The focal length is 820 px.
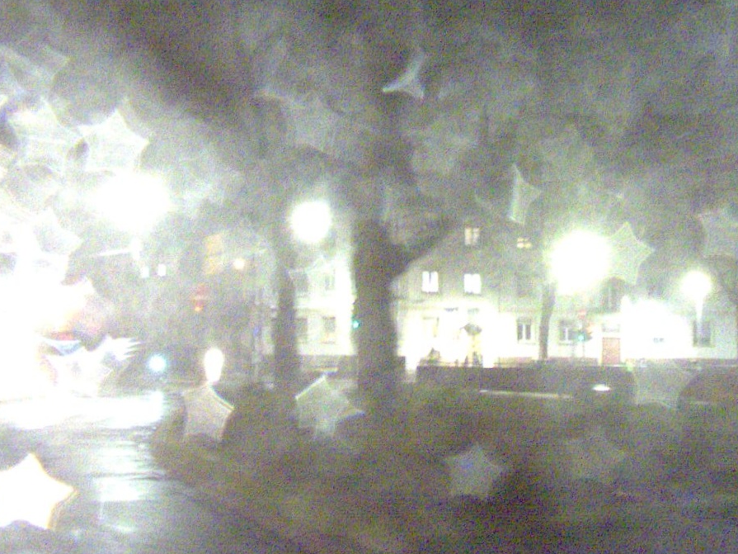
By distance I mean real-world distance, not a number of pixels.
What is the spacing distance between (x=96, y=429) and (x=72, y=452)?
3.56 m

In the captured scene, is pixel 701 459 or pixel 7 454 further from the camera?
pixel 7 454

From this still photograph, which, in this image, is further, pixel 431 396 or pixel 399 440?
pixel 431 396

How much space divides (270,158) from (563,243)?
35334mm

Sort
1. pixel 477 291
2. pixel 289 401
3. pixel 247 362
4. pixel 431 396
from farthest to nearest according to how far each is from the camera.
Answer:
1. pixel 247 362
2. pixel 477 291
3. pixel 289 401
4. pixel 431 396

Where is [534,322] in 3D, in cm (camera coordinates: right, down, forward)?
(1094, 293, 5420)

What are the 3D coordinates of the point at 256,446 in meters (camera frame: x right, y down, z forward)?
(-1.30, 1.89, 9.39)

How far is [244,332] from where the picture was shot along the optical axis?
68879 mm

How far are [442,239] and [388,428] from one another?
10.8ft

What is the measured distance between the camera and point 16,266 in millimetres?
72319

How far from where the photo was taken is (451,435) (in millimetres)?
8472

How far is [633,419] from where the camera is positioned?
28.7ft

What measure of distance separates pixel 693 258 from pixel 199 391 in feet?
152

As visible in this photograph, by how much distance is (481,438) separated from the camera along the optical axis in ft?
27.7

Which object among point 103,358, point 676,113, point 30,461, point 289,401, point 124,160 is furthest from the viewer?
point 103,358

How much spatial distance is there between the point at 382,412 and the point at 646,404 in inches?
134

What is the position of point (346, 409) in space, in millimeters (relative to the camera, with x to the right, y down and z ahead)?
(-329, 1917, 12106)

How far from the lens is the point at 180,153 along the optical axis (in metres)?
15.6

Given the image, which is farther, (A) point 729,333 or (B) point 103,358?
(B) point 103,358

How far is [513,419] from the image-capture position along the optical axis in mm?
8627

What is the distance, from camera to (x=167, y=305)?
76909 millimetres

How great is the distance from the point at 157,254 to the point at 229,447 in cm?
7020

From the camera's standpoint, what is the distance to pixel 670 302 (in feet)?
181
